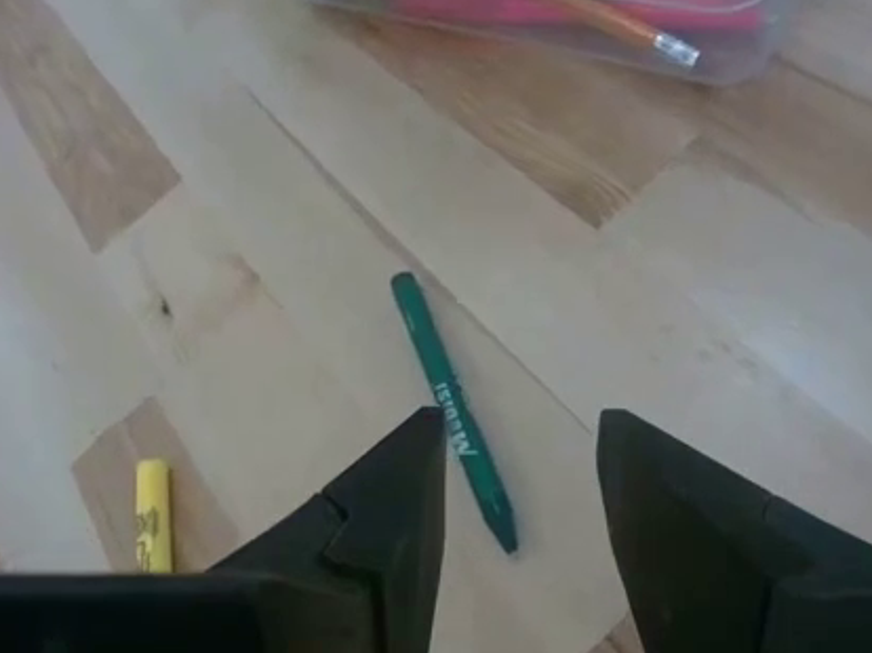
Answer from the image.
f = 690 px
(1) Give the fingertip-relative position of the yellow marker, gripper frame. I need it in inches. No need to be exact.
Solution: 4 left, then 2 down, then 3 forward
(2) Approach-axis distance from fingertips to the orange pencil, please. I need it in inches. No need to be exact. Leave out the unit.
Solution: 6
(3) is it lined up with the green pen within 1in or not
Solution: No.
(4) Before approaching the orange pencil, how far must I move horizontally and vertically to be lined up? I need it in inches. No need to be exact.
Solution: 1 right, then 3 up
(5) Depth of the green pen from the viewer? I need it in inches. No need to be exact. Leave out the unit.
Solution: 7
